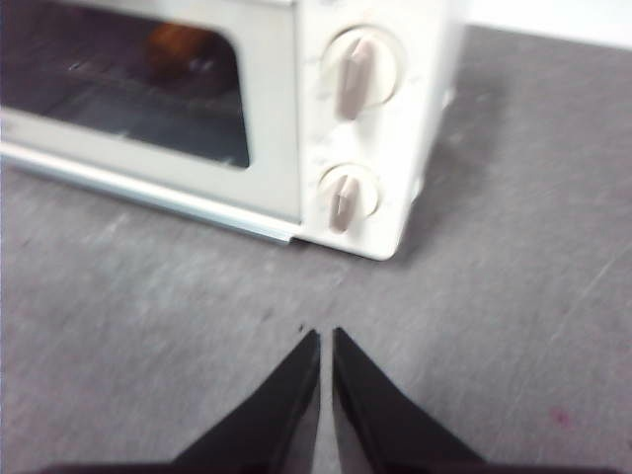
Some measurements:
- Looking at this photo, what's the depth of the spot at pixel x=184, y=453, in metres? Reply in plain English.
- The spot at pixel x=184, y=453 has a depth from the camera of 0.069 metres.
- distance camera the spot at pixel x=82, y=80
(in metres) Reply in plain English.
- The spot at pixel x=82, y=80 has a depth from the camera of 0.281 metres.
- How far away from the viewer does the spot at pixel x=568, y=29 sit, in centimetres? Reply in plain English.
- Relative to the camera, the spot at pixel x=568, y=29 sits at a depth of 59.1 centimetres.
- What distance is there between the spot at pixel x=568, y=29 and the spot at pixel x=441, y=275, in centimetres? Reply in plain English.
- A straight line from the spot at pixel x=568, y=29 to the spot at pixel x=441, y=275 would be 47.0 centimetres long.
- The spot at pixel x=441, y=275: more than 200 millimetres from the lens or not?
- Yes.
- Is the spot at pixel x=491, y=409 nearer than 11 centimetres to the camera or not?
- No.
